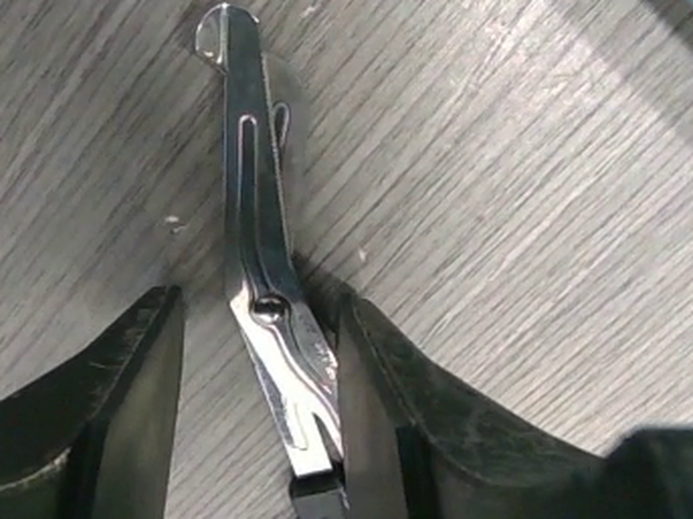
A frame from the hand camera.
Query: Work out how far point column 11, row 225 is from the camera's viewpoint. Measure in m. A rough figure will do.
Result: 0.14 meters
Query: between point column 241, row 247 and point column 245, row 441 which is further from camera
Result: Point column 245, row 441
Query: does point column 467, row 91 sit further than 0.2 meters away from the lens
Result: No
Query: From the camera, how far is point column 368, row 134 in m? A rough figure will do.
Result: 0.14 meters
